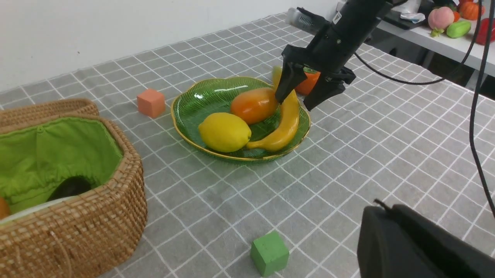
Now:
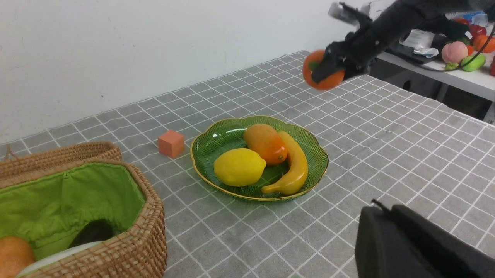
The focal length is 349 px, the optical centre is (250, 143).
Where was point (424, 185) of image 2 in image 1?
[403, 149]
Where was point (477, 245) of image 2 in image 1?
[451, 205]
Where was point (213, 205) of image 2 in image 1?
[194, 164]
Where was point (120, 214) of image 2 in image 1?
[98, 171]
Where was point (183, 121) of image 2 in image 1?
[164, 80]
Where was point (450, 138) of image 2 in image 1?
[431, 103]
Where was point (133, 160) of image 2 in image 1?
[112, 119]
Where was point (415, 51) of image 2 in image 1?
[402, 15]
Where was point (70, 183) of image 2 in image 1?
[44, 138]
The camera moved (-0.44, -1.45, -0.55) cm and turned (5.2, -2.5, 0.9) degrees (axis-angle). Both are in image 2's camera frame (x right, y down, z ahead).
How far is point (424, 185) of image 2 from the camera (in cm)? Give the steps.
In image 1: (403, 149)
Lens distortion: small
Without the rotation = (403, 149) rotated by (-5.2, 2.5, -0.9) degrees = (423, 179)
Parallax in y = 179 - 185 = -6 px, too small to triangulate
Depth by eye ≈ 63.7 cm
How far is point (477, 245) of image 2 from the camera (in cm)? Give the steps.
In image 1: (451, 205)
Lens distortion: small
Without the rotation = (451, 205) rotated by (-5.2, 2.5, -0.9) degrees = (478, 237)
Parallax in y = 237 - 245 = -8 px, too small to triangulate
Depth by eye ≈ 52.9 cm
